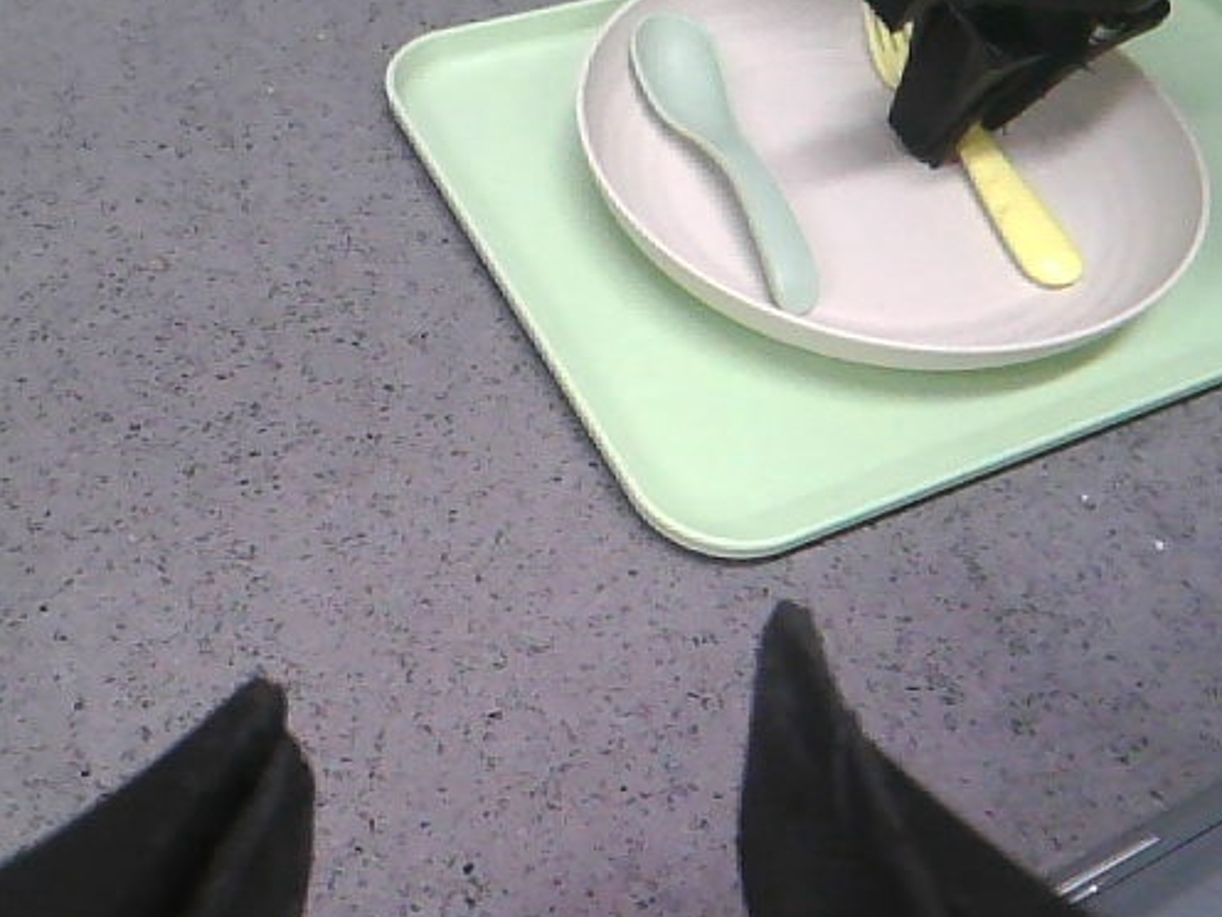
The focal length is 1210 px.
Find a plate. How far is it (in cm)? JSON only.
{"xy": [925, 294], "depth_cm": 42.1}
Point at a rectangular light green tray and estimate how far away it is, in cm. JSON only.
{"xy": [755, 444], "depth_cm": 38.0}
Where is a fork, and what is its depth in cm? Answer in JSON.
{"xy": [1045, 252], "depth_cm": 43.0}
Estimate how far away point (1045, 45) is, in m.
0.413
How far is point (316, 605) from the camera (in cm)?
33.9
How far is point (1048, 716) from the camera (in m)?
0.332
